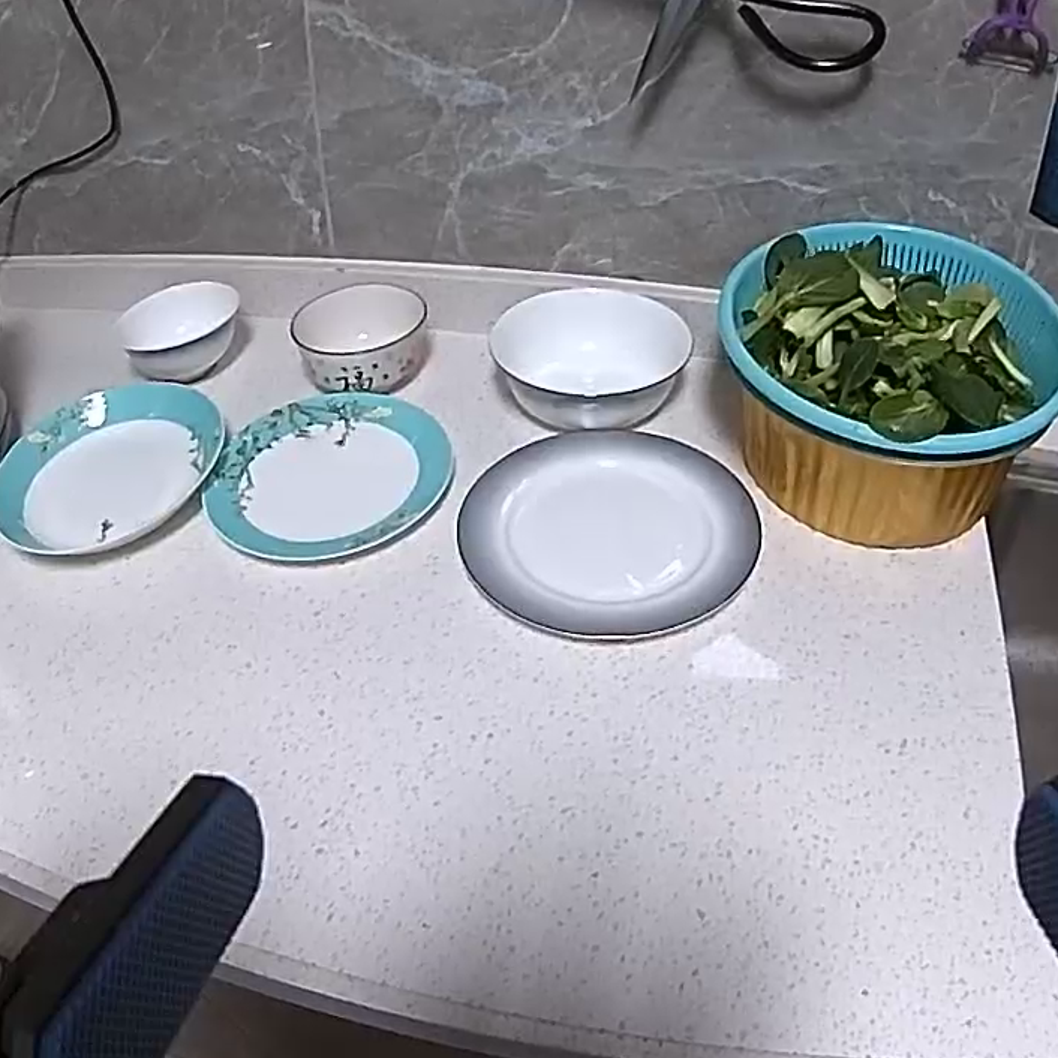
Prompt: What sign is the teal plate at pixel 104,471's horizontal offset from centre if leftward counts as positive, positive or negative?
Options: positive | negative
Response: positive

Prompt: To centre the teal plate at pixel 104,471, which direction would be productive to pan, right or left?
Options: right | left
Response: left

